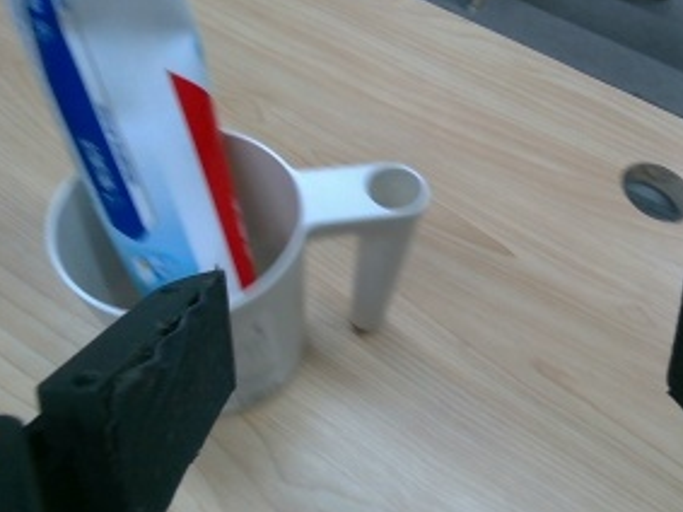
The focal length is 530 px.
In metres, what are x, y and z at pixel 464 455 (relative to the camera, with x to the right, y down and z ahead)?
(0.054, 0.087, 0.223)

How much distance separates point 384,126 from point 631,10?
1611mm

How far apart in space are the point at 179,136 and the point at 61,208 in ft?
0.141

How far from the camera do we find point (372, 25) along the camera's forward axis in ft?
1.290

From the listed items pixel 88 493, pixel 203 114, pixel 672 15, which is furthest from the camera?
pixel 672 15

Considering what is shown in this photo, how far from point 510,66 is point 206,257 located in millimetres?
299

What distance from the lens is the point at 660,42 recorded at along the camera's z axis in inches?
56.54

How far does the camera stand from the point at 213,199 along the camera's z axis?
0.171 meters

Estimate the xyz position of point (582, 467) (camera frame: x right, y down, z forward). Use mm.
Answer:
(107, 94, 220)

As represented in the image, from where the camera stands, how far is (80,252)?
0.574 feet

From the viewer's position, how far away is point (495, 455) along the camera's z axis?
0.223 m

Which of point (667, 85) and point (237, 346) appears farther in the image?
point (667, 85)

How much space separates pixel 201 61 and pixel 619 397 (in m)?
0.229

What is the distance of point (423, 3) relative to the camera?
16.29 inches

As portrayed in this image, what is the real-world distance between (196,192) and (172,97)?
0.028 meters

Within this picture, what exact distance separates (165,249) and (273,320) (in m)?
0.040

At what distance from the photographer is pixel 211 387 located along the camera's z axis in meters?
0.087

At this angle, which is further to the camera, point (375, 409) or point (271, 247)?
point (375, 409)

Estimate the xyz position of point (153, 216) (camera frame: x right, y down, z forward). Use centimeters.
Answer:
(-5.5, -1.2, 16.4)

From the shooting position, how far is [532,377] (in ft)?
0.795

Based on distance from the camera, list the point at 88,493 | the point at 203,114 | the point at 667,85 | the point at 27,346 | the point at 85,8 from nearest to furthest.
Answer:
the point at 88,493 → the point at 85,8 → the point at 203,114 → the point at 27,346 → the point at 667,85

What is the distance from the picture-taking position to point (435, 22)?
1.313ft

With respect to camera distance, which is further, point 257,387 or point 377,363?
point 377,363
